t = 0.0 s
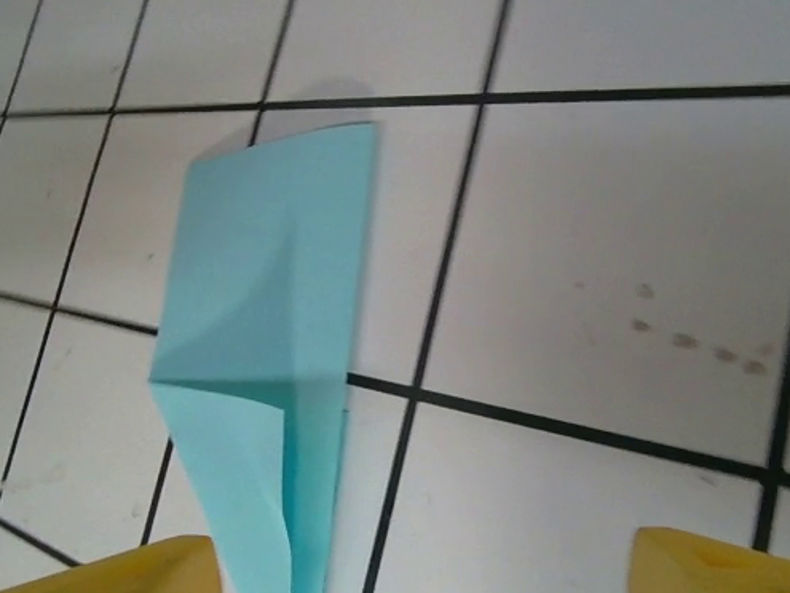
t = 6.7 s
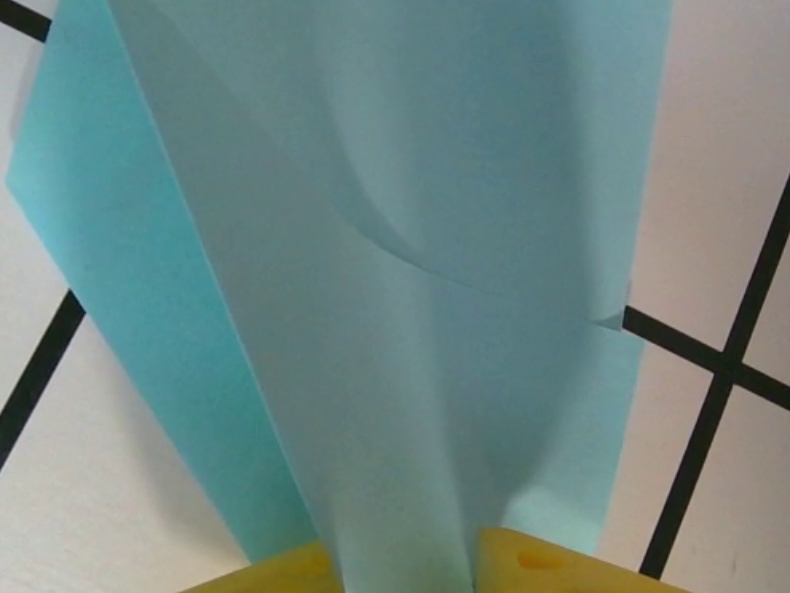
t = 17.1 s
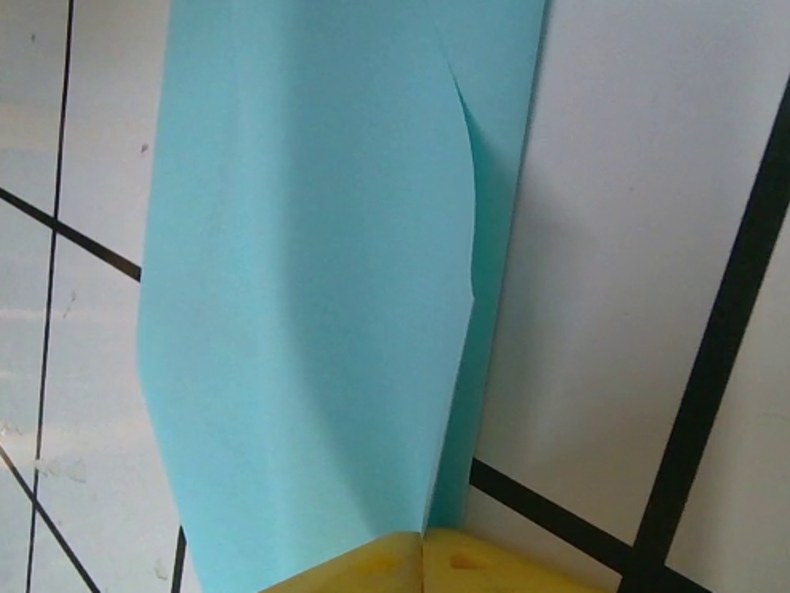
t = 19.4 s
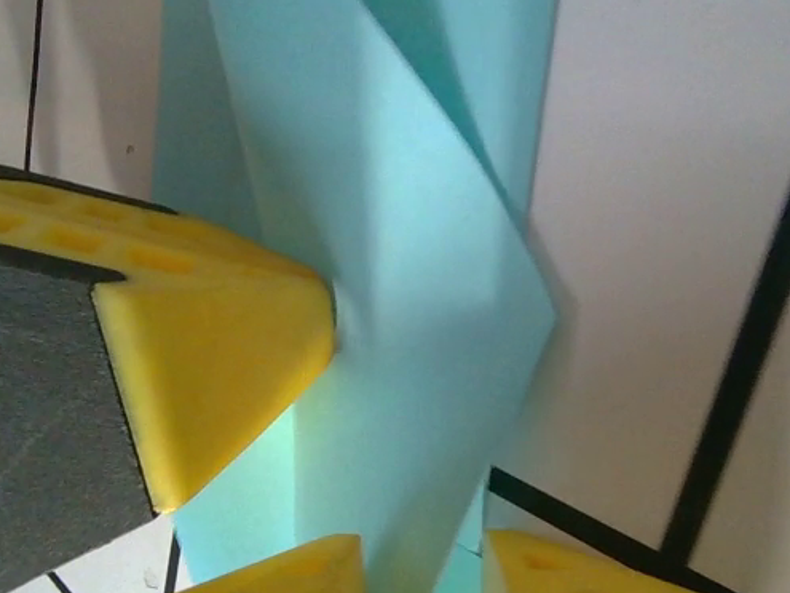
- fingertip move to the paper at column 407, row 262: 0.1 inches left, 1.5 inches up and 1.0 inches forward.
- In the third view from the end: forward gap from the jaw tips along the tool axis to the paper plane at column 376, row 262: 1.0 inches.
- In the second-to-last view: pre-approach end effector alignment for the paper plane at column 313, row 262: 0.7 inches left and 1.4 inches up.
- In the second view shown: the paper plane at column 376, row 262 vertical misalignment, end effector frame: 1.5 inches up.
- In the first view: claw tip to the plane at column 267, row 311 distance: 6.2 inches.
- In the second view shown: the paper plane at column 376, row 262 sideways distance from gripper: 0.3 inches left.
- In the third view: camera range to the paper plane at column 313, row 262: 4.1 inches.
